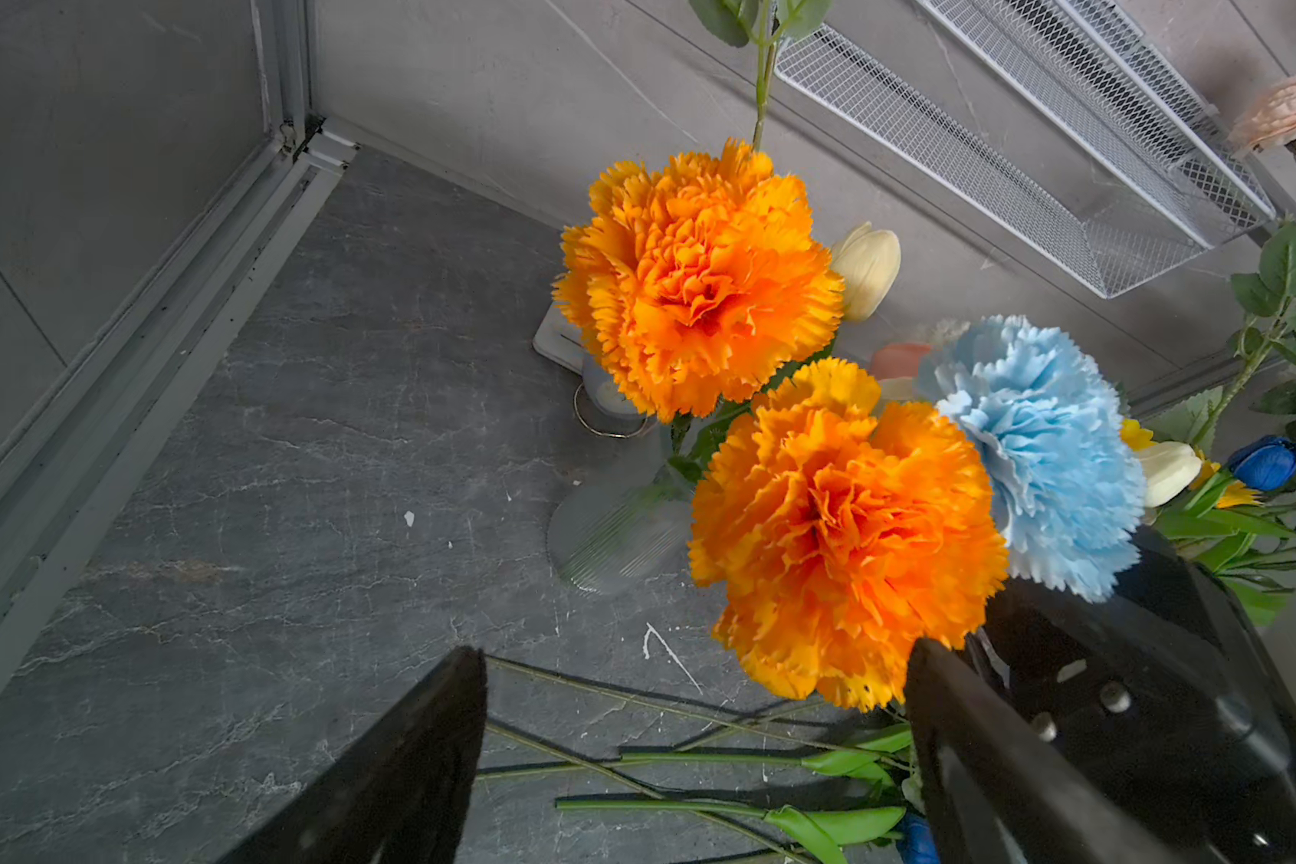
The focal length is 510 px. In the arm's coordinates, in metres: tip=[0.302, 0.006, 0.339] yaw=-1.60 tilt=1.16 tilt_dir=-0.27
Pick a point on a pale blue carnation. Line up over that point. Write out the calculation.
Pale blue carnation: at (1012, 382)
Going straight down, the gripper lands at: (451, 756)
Error right in the image ≈ 0.066 m
Error up in the image ≈ 0.061 m
Image right, in the arm's axes = (cos(yaw), sin(yaw)) = (cos(-1.60), sin(-1.60)) = (-0.029, -1.000)
Image up, in the arm's axes = (-sin(yaw), cos(yaw)) = (1.000, -0.029)
Move = error right · image right + error up · image up = 0.066 · (-0.029, -1.000) + 0.061 · (1.000, -0.029) = (0.059, -0.068) m
New position = tip + move = (0.302, 0.006) + (0.059, -0.068) = (0.361, -0.062) m
Length of the move = √(0.059² + (-0.068)²) = 0.090 m
Already lined up (within 0.02 m)? 0.090 ≥ 0.02, so no
